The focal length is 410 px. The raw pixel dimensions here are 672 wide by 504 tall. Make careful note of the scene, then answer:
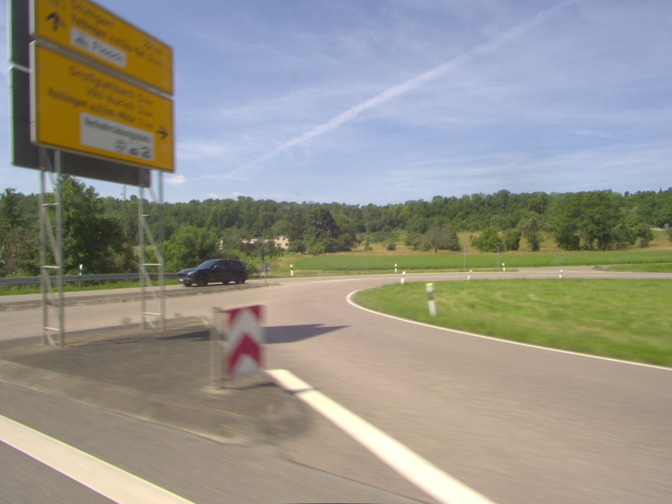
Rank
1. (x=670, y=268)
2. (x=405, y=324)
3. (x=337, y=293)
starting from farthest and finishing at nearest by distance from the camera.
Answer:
(x=670, y=268) → (x=337, y=293) → (x=405, y=324)

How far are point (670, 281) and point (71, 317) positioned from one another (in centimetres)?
4779

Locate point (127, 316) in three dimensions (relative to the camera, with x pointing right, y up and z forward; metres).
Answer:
(-5.97, -1.79, 11.67)

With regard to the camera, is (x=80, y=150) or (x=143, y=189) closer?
(x=80, y=150)

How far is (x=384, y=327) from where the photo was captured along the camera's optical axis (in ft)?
33.5

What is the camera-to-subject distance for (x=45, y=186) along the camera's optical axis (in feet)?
22.6

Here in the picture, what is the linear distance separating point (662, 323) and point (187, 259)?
140 ft

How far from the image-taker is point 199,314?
486 inches

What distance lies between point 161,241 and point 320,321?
4150 cm

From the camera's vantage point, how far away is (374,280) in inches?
1322

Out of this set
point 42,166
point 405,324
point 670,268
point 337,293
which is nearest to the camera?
point 42,166

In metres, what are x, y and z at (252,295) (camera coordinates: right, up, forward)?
(-3.98, -1.97, 19.53)

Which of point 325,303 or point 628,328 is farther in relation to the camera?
point 325,303

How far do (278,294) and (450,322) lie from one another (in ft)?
36.2

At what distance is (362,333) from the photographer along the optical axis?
367 inches

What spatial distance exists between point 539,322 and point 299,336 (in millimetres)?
7725

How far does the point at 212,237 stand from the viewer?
45.2 meters

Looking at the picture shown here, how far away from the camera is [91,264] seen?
27575mm

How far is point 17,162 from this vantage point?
6596mm

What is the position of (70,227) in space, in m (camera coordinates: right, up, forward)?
(-17.94, 1.61, 27.71)

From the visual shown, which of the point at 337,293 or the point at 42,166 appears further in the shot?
the point at 337,293

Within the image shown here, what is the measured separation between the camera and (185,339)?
24.3 ft

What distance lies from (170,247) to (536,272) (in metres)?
43.3
